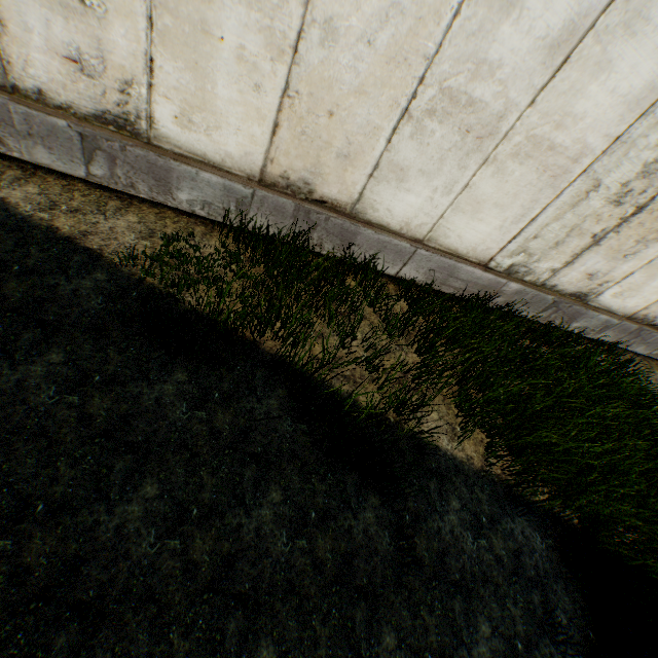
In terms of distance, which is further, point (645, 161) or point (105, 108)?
point (645, 161)

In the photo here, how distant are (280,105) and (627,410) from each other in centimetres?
658

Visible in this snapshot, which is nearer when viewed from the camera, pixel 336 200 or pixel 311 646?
pixel 311 646

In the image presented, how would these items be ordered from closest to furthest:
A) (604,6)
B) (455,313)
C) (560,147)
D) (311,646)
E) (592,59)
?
(311,646), (604,6), (592,59), (560,147), (455,313)

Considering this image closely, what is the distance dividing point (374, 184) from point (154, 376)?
331 cm

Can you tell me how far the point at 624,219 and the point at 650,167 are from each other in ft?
2.56

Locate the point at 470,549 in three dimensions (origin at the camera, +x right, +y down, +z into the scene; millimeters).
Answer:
(1435, 2239, 3340)

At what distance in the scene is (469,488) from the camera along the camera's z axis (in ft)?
12.3

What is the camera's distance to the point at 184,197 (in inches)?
162

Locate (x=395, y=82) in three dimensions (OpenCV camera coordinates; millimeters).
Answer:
(659, -2446, 3268)

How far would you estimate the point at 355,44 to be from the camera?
3023 mm

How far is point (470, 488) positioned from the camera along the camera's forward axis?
3.76m

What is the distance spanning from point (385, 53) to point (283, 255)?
2.24 metres

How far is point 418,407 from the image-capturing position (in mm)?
3947

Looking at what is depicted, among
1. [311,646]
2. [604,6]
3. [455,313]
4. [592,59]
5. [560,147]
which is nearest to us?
[311,646]

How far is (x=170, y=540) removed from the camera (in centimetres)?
243

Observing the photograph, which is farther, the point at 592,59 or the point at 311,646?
the point at 592,59

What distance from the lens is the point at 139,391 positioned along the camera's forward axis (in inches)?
116

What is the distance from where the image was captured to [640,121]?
3.63m

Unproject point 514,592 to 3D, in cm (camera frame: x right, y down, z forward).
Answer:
(184, 262, 327)

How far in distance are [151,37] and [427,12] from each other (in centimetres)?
244

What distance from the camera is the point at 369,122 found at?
11.6ft

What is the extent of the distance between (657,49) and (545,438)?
4.12 metres
